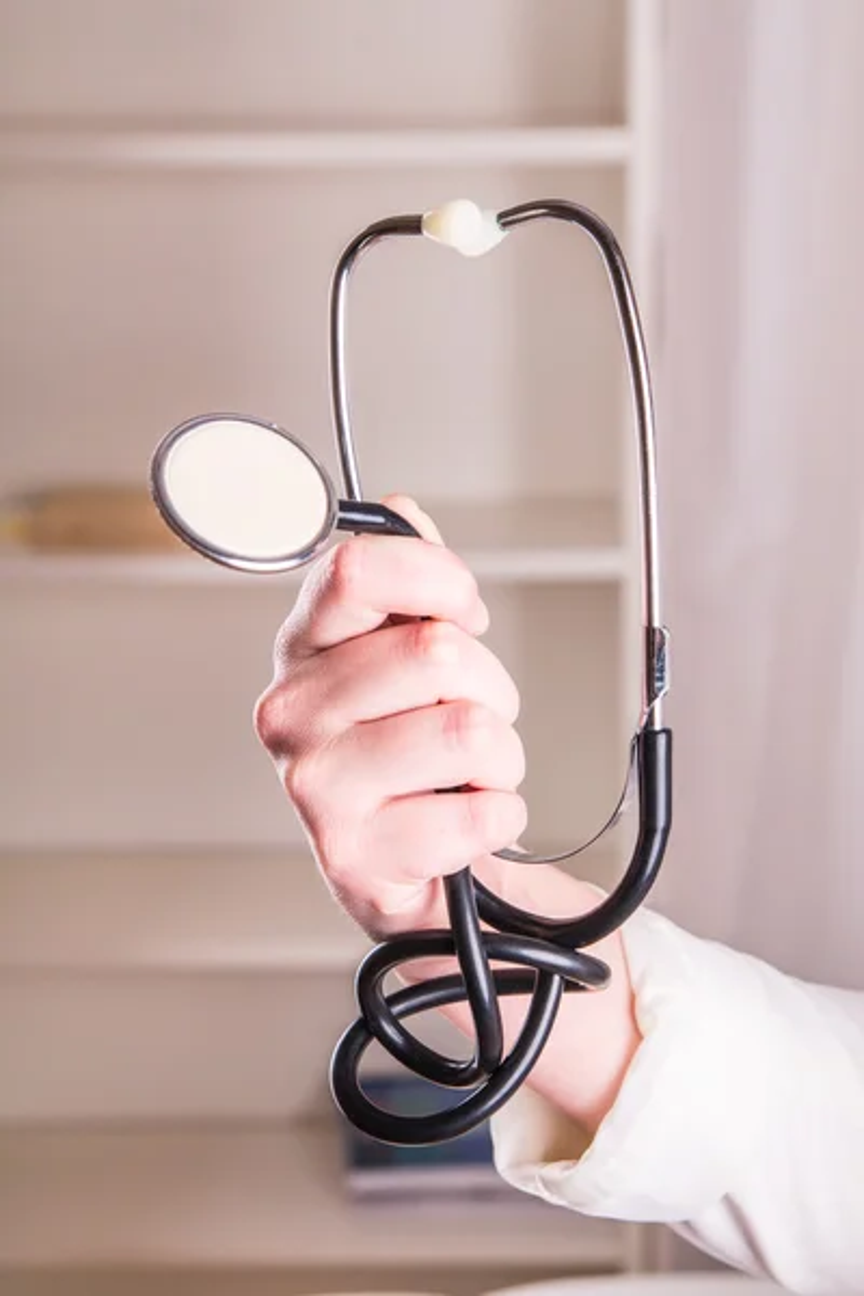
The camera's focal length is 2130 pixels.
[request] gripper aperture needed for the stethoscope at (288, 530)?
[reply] I'd estimate 12 centimetres.
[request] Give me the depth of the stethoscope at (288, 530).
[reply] It's 52 centimetres away.
